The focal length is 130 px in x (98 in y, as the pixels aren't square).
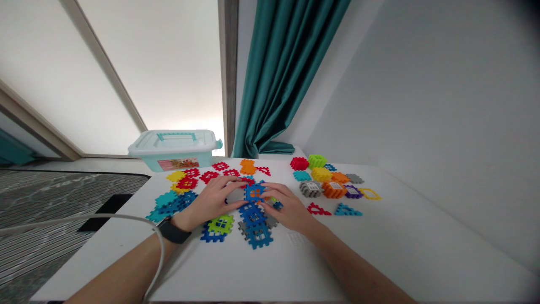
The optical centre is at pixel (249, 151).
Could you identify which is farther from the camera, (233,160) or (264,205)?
(233,160)

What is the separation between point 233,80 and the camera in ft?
2.73

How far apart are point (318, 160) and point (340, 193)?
0.544 ft

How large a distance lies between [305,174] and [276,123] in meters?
0.56

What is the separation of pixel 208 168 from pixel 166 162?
0.13m

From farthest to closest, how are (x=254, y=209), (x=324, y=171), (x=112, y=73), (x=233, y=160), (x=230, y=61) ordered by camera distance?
(x=112, y=73) → (x=230, y=61) → (x=233, y=160) → (x=324, y=171) → (x=254, y=209)

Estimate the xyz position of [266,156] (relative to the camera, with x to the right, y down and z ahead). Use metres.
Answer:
(0.130, 0.048, 1.033)

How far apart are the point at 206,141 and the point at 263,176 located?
0.854ft

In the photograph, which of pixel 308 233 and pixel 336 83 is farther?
pixel 336 83

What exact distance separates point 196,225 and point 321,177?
1.346 ft

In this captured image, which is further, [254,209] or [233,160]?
[233,160]

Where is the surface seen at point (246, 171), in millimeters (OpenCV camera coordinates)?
(-11, 96, 484)

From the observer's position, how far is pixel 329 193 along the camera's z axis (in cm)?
39.6

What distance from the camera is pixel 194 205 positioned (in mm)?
280

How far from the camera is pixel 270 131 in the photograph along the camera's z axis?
1025 mm

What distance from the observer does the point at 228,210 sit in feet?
0.97

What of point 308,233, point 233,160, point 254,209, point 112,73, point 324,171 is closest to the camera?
point 308,233

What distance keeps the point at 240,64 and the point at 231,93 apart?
21.3cm

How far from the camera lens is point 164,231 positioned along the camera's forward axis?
0.23 metres

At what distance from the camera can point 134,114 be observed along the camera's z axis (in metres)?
1.04

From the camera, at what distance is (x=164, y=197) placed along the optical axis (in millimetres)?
352

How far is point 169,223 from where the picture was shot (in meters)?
0.25

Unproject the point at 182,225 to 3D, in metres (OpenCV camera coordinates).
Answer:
(-0.126, 0.182, 0.245)
